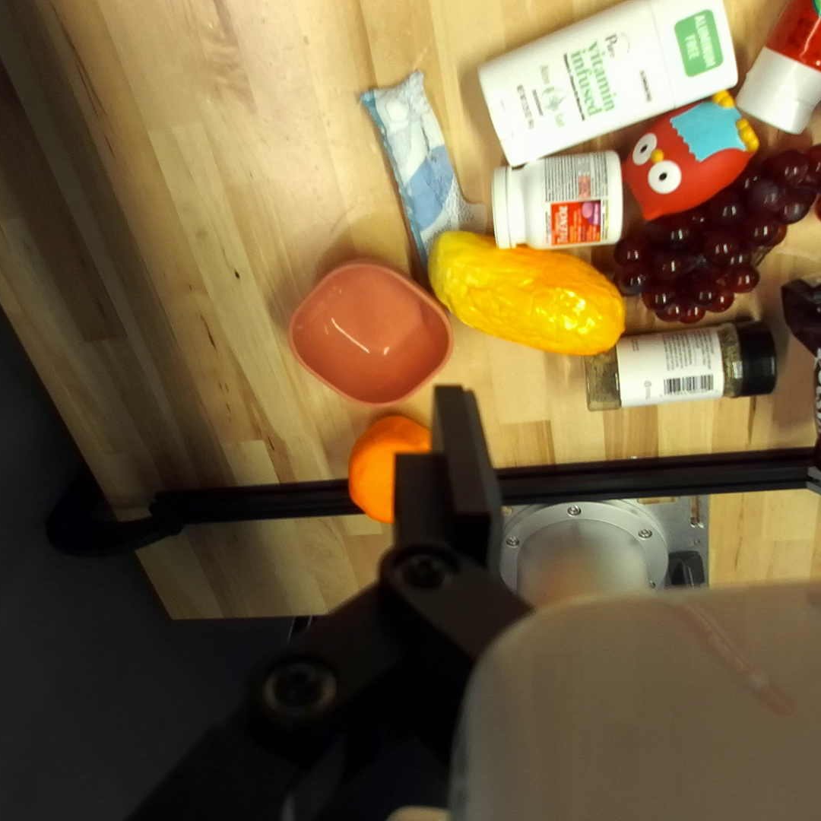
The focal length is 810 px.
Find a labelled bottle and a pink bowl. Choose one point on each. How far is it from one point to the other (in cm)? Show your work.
Labelled bottle: pixel (556, 194), depth ≈ 42.0 cm
Pink bowl: pixel (369, 323), depth ≈ 52.0 cm
Difference in the image plane ≈ 11.2 cm
Depth difference = 52.0 - 42.0 = 10.0 cm
Total distance = sqrt(difference in the image plane^2 + depth difference^2) = sqrt(11.2^2 + 10.0^2) = 15.0 cm
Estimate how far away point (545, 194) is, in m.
0.422
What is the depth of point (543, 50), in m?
0.397
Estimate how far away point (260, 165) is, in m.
0.480
